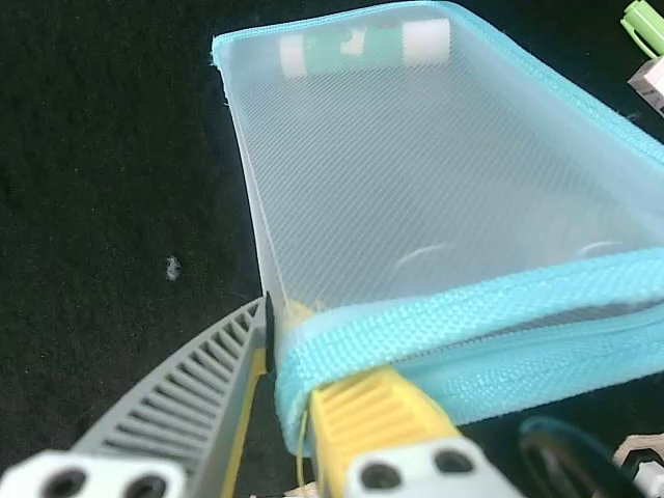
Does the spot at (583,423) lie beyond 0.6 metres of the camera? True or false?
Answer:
false
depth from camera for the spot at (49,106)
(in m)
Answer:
0.267 metres, roughly.
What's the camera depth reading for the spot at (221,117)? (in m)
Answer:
It's roughly 0.268 metres from the lens.
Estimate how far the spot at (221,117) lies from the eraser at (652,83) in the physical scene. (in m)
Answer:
It comes to 0.241 metres.
